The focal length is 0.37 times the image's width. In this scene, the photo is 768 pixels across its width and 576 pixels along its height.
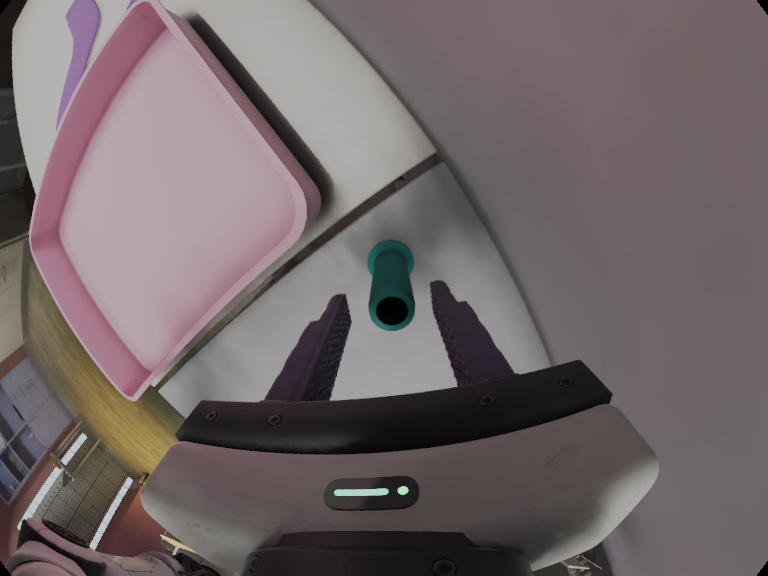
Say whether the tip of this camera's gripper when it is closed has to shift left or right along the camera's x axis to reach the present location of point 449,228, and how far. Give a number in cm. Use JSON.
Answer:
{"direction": "right", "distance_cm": 6.4}

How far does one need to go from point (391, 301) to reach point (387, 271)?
28 millimetres

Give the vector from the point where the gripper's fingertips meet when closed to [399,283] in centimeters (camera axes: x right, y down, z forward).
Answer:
(0.7, -1.4, -0.5)

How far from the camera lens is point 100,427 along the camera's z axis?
1.952 metres

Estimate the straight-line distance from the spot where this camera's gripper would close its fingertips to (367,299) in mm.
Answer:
115

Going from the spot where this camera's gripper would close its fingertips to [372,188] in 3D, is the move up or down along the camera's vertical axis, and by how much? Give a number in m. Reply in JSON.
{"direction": "up", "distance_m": 0.111}

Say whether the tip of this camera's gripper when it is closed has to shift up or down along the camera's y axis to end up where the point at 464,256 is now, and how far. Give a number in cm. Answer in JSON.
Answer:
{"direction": "up", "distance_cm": 4.5}

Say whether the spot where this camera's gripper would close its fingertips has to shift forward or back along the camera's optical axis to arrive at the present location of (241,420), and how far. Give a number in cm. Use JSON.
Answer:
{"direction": "back", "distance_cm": 13.7}

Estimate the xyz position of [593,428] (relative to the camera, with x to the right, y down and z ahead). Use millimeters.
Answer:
(48, 32, 47)

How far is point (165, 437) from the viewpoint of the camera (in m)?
1.760

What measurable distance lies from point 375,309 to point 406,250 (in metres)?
0.114

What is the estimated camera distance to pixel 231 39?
0.659 feet

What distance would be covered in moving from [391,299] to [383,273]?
29 millimetres

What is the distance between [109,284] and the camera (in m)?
0.315

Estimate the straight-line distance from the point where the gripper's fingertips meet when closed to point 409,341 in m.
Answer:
0.146

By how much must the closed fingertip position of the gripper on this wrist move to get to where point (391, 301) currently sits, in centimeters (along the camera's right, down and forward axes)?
(0.2, 0.1, 3.1)

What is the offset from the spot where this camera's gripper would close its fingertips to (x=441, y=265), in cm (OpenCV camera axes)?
(5.8, -3.5, 9.6)

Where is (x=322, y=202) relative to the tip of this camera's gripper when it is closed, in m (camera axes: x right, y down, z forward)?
(-0.068, -0.099, 0.071)

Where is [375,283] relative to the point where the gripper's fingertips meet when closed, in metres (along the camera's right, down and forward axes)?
(-0.011, -0.014, 0.006)

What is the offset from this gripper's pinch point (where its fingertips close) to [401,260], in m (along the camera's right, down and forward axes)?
(0.012, -0.036, 0.056)
